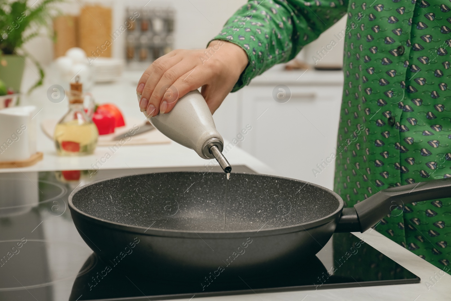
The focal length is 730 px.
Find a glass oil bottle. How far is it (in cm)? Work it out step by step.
Position in the image: (75, 127)
Edges: (75, 155), (77, 76)
Apparent size = sqrt((77 - 75)^2 + (155 - 76)^2) = 79 px
Physical size ≈ 14.2 cm
Distance = focal length * physical size / apparent size = 730 * 14.2 / 79 = 131.2 cm
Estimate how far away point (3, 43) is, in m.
1.867
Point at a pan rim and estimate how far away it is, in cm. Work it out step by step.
Position in the image: (207, 234)
Edges: (72, 214), (338, 218)
Apparent size = sqrt((338 - 72)^2 + (218 - 214)^2) = 266 px
Physical size ≈ 29.1 cm
Distance = focal length * physical size / apparent size = 730 * 29.1 / 266 = 79.9 cm
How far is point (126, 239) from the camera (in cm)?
80.4
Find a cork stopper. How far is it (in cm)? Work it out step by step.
Position in the image: (76, 91)
Edges: (75, 103), (77, 75)
Apparent size = sqrt((77 - 75)^2 + (103 - 75)^2) = 28 px
Physical size ≈ 5.0 cm
Distance = focal length * physical size / apparent size = 730 * 5.0 / 28 = 130.4 cm
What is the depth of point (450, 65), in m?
1.012
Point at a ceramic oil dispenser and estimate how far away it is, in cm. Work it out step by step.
Position in the image: (193, 127)
Edges: (138, 97), (231, 166)
Apparent size = sqrt((231 - 138)^2 + (166 - 97)^2) = 116 px
Physical size ≈ 14.7 cm
Distance = focal length * physical size / apparent size = 730 * 14.7 / 116 = 92.5 cm
